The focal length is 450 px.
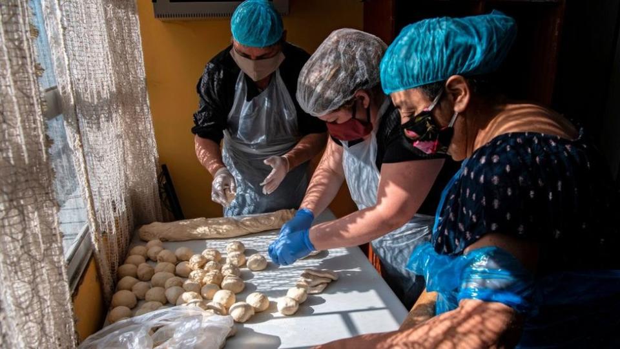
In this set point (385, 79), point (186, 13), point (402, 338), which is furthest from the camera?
point (186, 13)

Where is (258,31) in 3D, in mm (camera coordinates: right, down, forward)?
(-210, -574, 1815)

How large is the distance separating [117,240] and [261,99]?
0.86 m

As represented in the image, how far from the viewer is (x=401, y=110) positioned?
1.03 m

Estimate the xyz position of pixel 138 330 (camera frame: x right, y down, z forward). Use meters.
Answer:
(-0.47, 0.43, 1.24)

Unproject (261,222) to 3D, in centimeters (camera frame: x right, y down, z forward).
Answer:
(-22, 22, 202)

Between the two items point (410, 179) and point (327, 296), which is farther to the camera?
point (327, 296)

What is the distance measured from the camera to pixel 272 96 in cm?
207

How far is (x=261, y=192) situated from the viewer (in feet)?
7.53

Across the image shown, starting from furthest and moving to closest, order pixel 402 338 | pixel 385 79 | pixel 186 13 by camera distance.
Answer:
pixel 186 13
pixel 385 79
pixel 402 338

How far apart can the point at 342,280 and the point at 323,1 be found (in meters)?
1.94

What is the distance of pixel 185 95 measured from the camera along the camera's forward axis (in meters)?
2.87

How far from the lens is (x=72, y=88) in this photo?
4.52ft

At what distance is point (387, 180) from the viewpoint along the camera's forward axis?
129cm

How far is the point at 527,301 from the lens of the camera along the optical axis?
2.50 ft

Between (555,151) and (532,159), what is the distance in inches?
2.0

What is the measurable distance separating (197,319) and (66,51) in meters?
0.89

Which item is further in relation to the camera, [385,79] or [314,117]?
[314,117]

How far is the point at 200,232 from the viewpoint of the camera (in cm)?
198

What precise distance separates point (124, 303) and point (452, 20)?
4.29 feet

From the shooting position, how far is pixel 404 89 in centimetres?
100

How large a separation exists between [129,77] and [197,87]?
0.30 meters

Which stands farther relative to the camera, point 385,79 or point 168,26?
point 168,26
